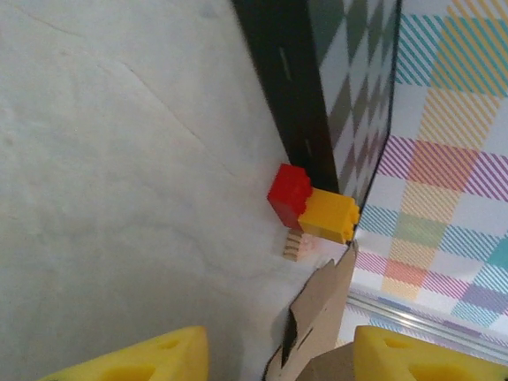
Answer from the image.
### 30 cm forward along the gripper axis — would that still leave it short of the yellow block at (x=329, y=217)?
no

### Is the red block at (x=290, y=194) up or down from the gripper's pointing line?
down

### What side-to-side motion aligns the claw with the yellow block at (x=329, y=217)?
right by 4.2 cm

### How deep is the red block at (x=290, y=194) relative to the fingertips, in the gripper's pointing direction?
approximately 17.5 cm

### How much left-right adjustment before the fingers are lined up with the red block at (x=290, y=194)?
right by 0.9 cm

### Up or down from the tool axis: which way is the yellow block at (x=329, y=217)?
down

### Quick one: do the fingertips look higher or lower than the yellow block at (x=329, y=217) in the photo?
lower

